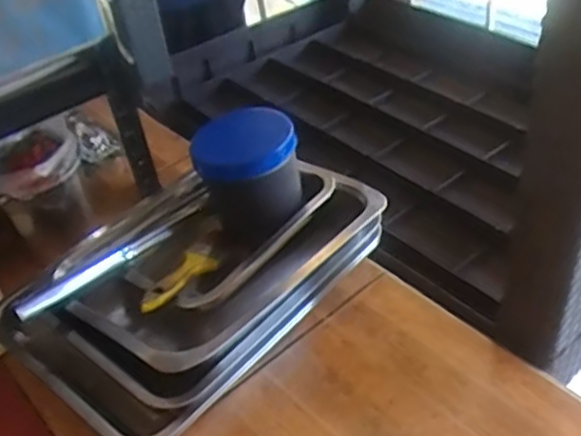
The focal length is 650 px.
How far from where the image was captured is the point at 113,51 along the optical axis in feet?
2.592

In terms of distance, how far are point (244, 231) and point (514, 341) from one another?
12.36 inches

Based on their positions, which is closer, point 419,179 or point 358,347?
point 358,347

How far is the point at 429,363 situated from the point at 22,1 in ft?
1.873

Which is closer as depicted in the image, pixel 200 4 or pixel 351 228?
pixel 351 228

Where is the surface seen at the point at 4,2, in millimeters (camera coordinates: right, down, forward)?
(-292, -220, 684)

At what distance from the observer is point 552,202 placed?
560 mm

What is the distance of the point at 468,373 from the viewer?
66.9cm

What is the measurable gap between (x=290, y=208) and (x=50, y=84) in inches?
12.40

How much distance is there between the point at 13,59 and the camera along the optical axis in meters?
0.722

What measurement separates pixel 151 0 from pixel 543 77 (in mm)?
775

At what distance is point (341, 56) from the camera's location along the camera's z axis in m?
1.303

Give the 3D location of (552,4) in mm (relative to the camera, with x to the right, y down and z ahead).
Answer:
(188, -153, 461)

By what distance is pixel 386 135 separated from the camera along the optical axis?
108.4 cm

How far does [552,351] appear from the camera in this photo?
0.653m

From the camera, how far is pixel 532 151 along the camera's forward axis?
54.6 centimetres

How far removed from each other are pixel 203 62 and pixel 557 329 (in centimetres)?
88.8

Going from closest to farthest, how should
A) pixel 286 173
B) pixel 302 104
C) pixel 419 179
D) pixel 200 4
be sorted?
pixel 286 173 < pixel 419 179 < pixel 302 104 < pixel 200 4

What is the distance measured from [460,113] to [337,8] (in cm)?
46.5

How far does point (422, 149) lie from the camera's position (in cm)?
104.4

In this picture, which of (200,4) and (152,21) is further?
(200,4)

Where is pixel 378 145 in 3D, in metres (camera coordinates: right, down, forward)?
(0.148, -0.122, 1.087)

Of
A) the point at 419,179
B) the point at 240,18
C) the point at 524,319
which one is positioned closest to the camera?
the point at 524,319
